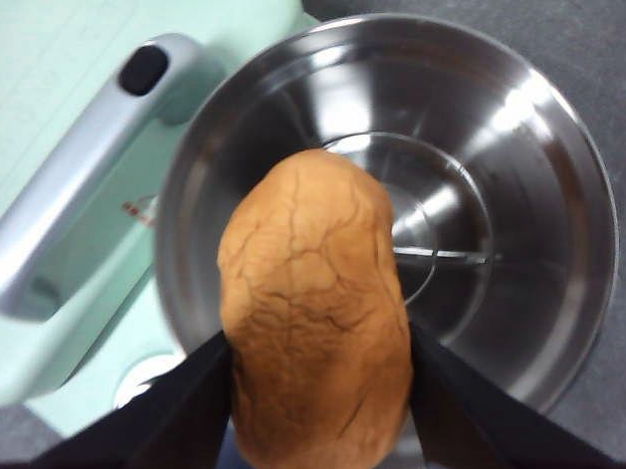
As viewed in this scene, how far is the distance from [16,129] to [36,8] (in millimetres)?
65

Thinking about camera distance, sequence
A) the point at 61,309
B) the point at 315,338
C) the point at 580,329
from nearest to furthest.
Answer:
the point at 315,338 < the point at 580,329 < the point at 61,309

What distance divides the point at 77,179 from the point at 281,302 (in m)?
0.11

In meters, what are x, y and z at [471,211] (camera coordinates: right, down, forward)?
(0.073, -0.011, 0.208)

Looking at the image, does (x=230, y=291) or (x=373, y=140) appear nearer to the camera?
(x=230, y=291)

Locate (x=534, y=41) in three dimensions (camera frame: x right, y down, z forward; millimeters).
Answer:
(148, -130, 303)

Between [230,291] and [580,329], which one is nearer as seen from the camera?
[230,291]

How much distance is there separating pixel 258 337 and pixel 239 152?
9.4 cm

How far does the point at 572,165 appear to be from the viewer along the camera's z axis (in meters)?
0.15

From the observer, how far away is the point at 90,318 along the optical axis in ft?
0.72

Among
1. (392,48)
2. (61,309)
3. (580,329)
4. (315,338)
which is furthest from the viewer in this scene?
(61,309)

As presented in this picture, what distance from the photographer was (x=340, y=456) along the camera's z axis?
0.10 meters

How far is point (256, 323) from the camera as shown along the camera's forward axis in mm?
109

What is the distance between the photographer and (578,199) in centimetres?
15.5

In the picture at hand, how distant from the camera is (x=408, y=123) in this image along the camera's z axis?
20.0 cm

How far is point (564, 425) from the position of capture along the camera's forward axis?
0.893ft

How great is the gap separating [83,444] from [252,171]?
131mm

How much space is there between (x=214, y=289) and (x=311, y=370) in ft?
0.26

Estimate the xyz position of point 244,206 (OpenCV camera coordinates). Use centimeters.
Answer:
(-1.8, -0.8, 12.2)

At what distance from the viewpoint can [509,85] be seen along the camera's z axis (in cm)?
16.2

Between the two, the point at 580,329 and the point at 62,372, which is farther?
the point at 62,372

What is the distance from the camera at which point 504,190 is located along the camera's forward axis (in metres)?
0.19

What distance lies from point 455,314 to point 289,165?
12.5 centimetres
